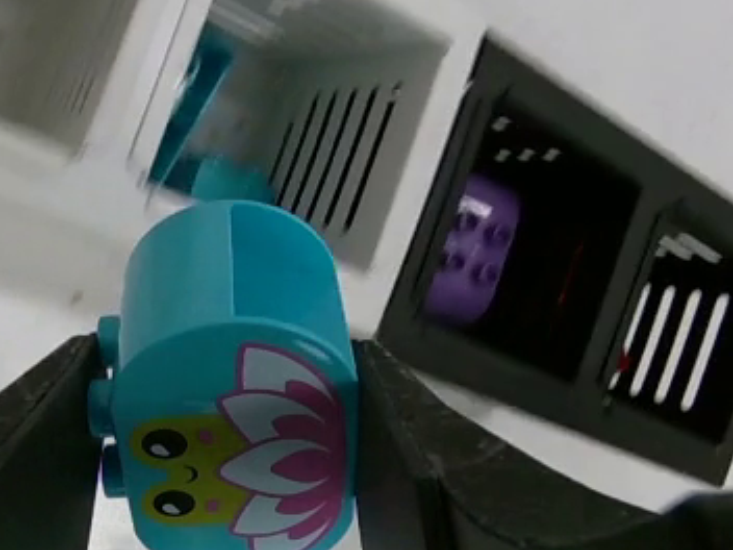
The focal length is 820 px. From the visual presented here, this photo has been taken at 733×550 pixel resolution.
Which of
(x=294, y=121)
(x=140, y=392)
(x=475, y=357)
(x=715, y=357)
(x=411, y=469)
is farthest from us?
(x=715, y=357)

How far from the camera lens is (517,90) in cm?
26.5

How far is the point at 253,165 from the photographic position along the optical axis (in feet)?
1.092

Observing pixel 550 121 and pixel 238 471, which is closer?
pixel 238 471

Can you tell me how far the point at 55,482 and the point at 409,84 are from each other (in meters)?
0.183

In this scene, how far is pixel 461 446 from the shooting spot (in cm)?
9.5

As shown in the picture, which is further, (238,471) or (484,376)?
(484,376)

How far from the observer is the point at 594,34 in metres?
0.464

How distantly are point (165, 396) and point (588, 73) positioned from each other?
0.393 m

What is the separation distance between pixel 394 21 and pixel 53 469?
18.0cm

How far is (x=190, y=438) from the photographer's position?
0.130 m

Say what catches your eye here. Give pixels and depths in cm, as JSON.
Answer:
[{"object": "teal rounded lego", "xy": [234, 446], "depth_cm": 13.2}, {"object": "white container", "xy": [302, 30], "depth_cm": 27.6}]

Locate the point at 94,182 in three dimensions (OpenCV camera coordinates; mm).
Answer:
(-67, -23, 194)

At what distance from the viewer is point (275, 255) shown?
0.141 metres

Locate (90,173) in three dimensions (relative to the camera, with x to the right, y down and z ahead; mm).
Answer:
(-68, -25, 194)

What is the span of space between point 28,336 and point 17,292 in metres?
0.018

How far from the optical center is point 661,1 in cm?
49.0

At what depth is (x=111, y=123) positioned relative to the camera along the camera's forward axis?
19.4 centimetres
